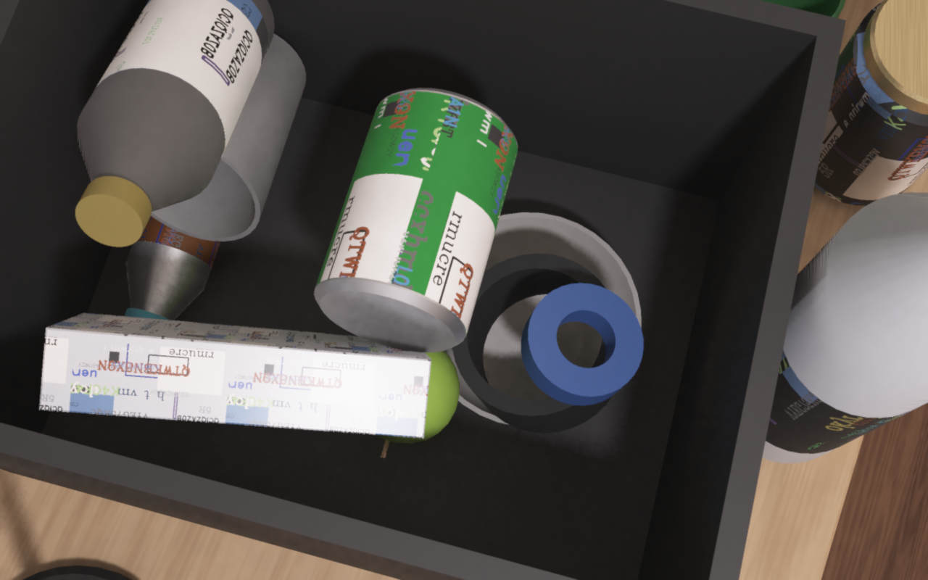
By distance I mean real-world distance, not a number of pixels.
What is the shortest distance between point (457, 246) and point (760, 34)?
0.610 feet

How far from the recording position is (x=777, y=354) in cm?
50.7

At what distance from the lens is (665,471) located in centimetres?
68.7

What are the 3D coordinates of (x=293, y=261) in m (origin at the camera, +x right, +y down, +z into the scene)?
(-0.110, -0.019, 0.747)

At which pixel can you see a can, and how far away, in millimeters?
(418, 221), 519 millimeters

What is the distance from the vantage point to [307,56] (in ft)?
2.36

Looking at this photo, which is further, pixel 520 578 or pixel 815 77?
pixel 815 77

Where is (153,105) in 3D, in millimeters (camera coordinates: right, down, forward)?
(-141, -84, 523)

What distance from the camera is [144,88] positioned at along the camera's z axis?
20.69 inches

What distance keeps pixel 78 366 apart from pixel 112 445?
0.21 meters

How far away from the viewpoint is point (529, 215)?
71.5 centimetres

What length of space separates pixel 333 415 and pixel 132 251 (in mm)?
239

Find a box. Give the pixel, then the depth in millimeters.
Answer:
(233,375), 526 millimeters

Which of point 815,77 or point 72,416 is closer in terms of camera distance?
point 815,77

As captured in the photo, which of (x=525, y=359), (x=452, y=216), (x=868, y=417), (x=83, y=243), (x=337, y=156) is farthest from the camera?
(x=337, y=156)

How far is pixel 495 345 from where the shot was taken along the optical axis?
727 millimetres

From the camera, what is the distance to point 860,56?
0.65 metres

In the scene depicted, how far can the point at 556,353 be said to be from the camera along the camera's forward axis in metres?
0.60

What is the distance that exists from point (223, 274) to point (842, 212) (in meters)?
0.41
